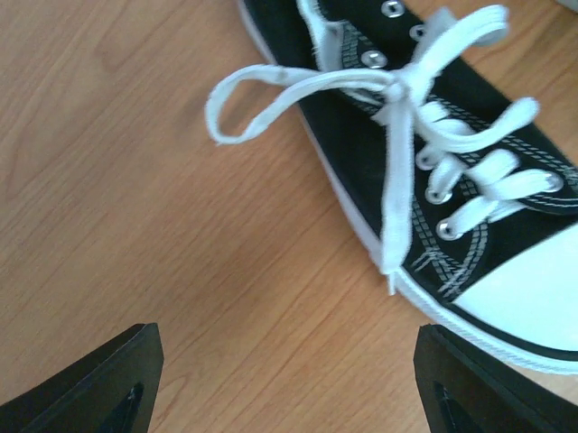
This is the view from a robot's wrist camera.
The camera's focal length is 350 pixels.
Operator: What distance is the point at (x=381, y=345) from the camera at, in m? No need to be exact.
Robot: 0.18 m
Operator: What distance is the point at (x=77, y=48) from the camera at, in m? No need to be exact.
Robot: 0.23 m
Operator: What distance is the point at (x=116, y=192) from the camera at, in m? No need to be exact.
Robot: 0.21 m
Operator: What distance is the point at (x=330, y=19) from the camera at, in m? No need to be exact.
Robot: 0.16 m
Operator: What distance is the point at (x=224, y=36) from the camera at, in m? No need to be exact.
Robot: 0.21 m
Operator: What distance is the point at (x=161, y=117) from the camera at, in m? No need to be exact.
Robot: 0.21 m
